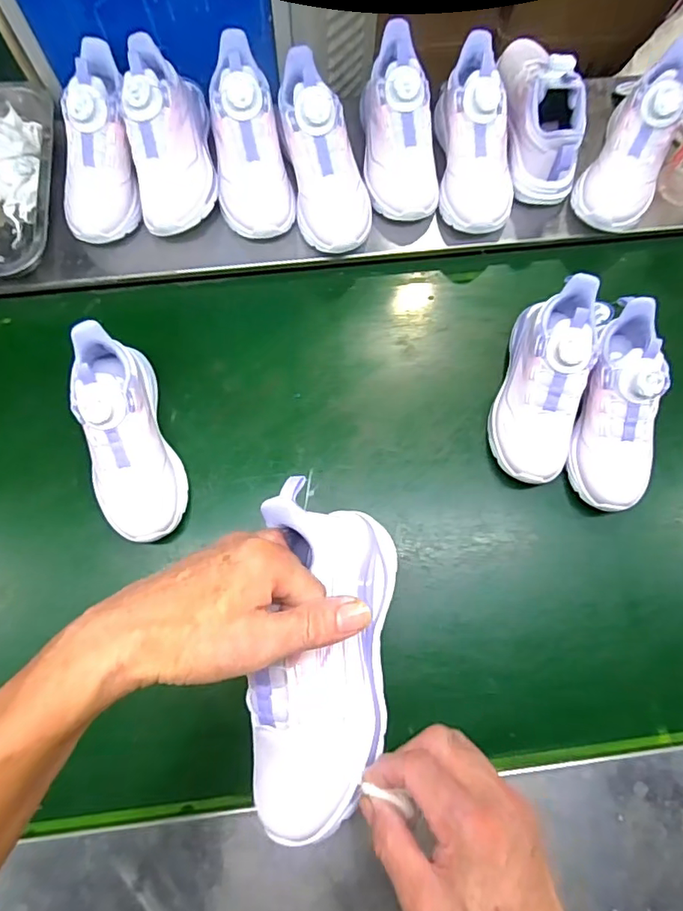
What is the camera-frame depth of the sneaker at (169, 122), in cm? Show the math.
Edges: (143, 32), (183, 233)
Physical span across the view: about 23.0 cm
Span in pixels = sqrt((183 - 143)^2 + (233 - 32)^2) = 205 px
Focal length: about 530 px
Distance from the camera = focal length * physical span / span in pixels = 530 * 23.0 / 205 = 59.5 cm
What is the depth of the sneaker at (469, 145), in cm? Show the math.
Edges: (471, 31), (484, 234)
Physical span across the view: about 23.6 cm
Span in pixels = sqrt((484 - 471)^2 + (234 - 31)^2) = 203 px
Distance from the camera = focal length * physical span / span in pixels = 530 * 23.6 / 203 = 61.6 cm
